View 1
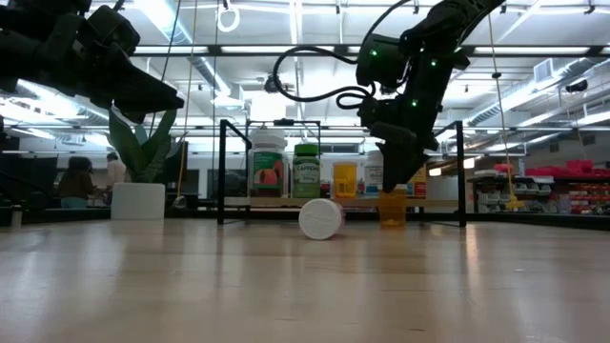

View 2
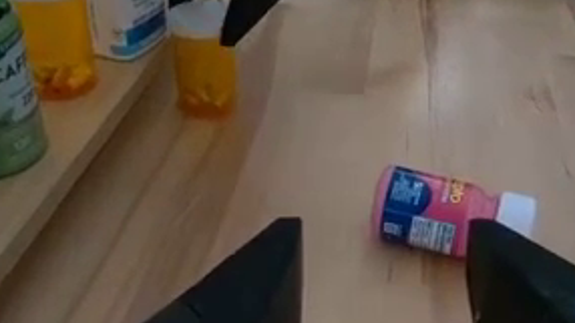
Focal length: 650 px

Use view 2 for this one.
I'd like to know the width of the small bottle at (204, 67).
roughly 0.038 m
